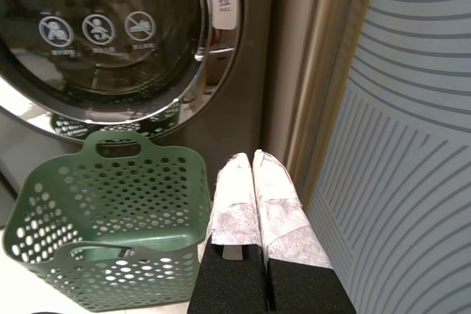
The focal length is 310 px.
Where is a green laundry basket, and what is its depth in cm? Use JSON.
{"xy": [105, 229], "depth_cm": 85.9}
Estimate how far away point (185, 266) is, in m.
0.598
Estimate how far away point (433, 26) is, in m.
0.219
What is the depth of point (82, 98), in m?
0.642
